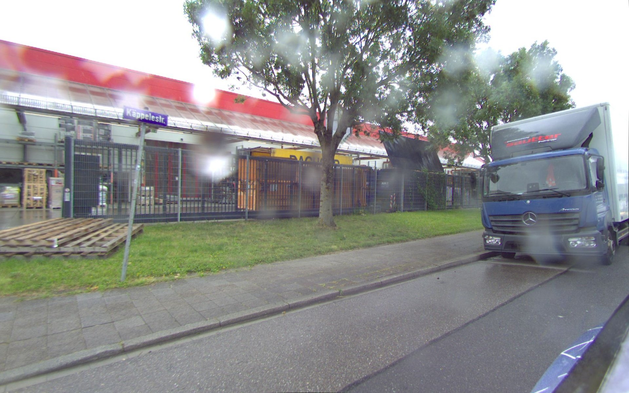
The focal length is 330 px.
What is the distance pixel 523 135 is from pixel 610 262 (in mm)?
3230

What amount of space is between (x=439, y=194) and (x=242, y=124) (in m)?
16.9

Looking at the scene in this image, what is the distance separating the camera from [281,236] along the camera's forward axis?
9.39 metres

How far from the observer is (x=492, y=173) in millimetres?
9008

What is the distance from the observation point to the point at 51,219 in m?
8.03

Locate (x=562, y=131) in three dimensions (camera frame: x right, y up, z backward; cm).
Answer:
(570, 134, -736)

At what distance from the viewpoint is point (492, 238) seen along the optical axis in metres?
7.99

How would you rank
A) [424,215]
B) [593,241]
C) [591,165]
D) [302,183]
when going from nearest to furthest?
[593,241]
[591,165]
[302,183]
[424,215]

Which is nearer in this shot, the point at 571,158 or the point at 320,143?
the point at 571,158

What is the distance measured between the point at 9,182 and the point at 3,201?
2.71 metres

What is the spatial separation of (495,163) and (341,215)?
7.75 m

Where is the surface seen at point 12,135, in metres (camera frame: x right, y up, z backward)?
(-17.04, 3.15, -18.61)

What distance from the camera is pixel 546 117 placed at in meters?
7.99

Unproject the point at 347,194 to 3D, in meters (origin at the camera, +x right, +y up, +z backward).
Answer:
(1.91, -0.09, -16.61)

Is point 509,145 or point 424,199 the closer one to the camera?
point 509,145

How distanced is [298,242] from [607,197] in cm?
711

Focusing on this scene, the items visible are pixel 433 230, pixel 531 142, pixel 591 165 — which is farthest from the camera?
pixel 433 230

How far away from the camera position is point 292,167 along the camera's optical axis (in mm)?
13903

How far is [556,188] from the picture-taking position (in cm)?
812

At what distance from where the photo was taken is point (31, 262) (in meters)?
5.39

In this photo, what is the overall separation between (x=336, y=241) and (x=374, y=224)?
4.30m

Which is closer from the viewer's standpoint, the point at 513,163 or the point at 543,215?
the point at 543,215

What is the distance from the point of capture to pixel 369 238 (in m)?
9.75
